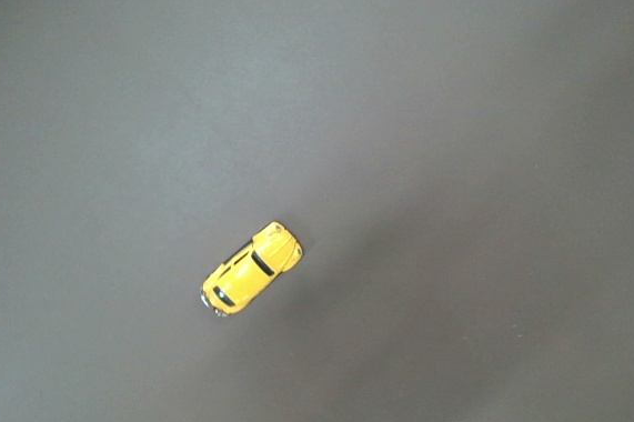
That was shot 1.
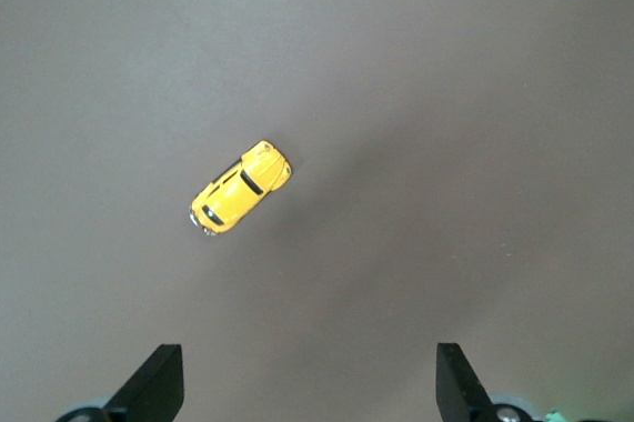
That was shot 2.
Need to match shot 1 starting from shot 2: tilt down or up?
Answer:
up
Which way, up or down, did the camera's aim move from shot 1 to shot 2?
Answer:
down
